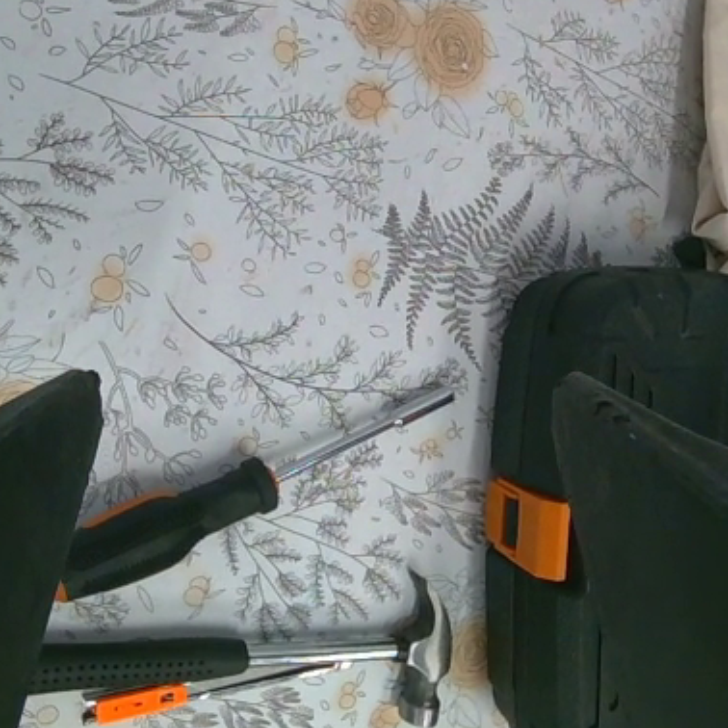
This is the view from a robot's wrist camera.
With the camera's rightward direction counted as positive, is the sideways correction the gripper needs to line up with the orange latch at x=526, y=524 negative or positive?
positive
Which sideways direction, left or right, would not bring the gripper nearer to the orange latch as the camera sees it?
left
